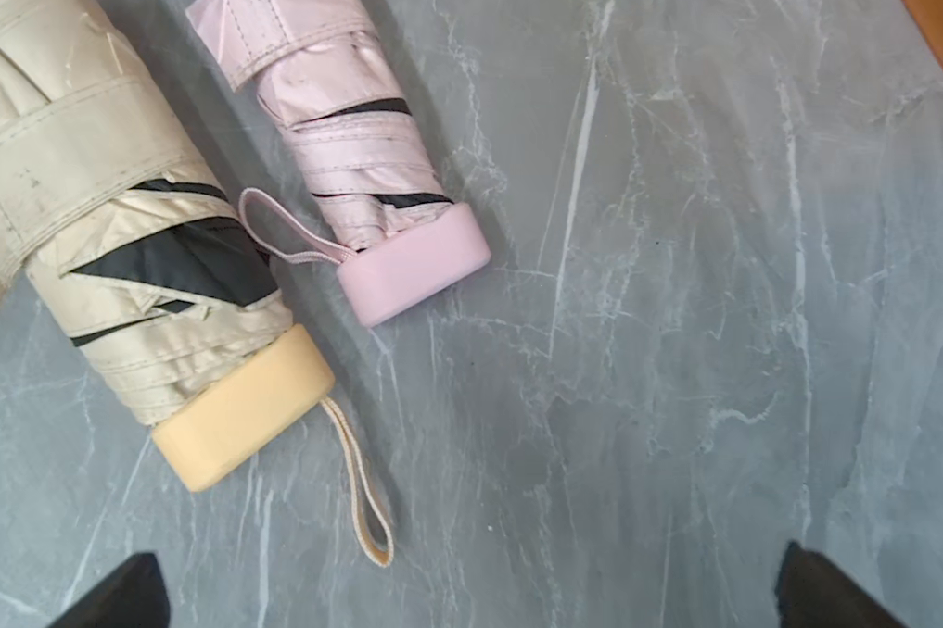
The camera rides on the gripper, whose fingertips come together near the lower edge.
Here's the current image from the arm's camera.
Q1. In the image, to point at the cream umbrella at 88,172, up or down for the end effector?
1) up
2) down
A1. 1

Q2. Camera view: the cream umbrella at 88,172 left or right of the gripper?
1) left
2) right
A2. 1

Q3. whats the distance to the pink umbrella at 317,75 from the gripper fingers
1) 16.6 centimeters
2) 29.4 centimeters
A3. 1

Q4. What's the depth of the cream umbrella at 88,172 in this frame?
1) 8.8 centimeters
2) 17.8 centimeters
3) 2.2 centimeters
4) 4.4 centimeters
A4. 2

